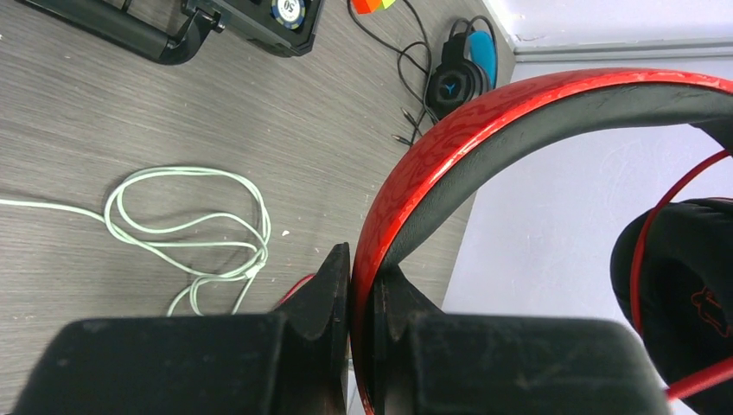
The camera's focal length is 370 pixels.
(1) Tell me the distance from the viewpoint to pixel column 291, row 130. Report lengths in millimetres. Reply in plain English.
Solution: From the lens, pixel column 291, row 130 is about 453 millimetres away.
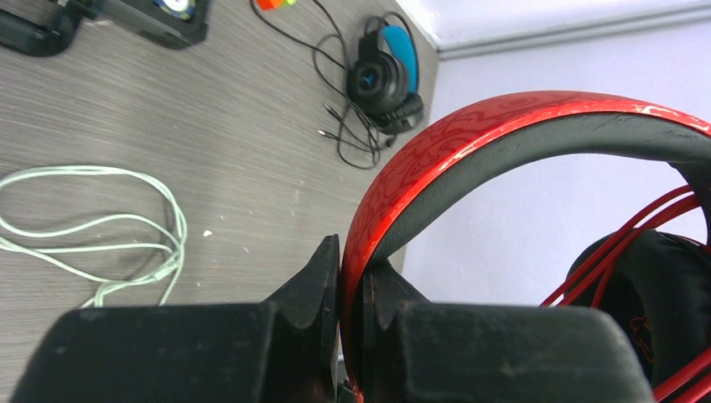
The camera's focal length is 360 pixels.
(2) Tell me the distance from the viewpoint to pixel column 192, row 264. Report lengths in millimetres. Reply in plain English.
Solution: From the lens, pixel column 192, row 264 is about 437 millimetres away.
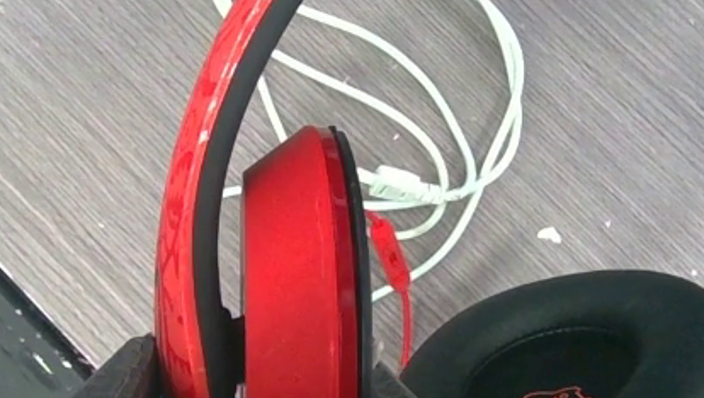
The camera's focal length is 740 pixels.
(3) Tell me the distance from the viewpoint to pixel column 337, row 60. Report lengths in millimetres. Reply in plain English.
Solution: From the lens, pixel column 337, row 60 is about 349 millimetres away.
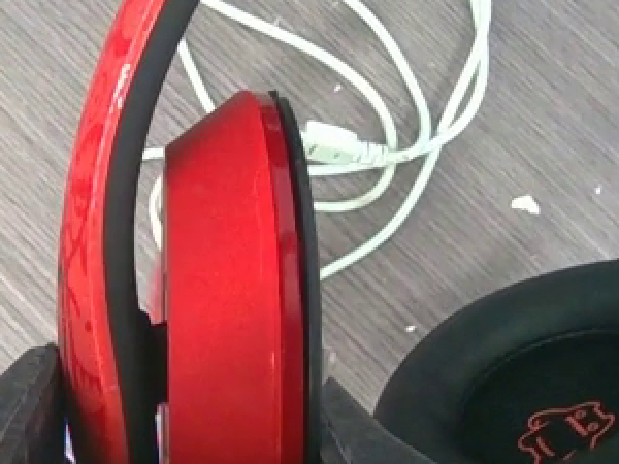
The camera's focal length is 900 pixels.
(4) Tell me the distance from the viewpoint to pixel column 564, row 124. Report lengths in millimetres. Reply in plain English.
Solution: From the lens, pixel column 564, row 124 is about 352 millimetres away.
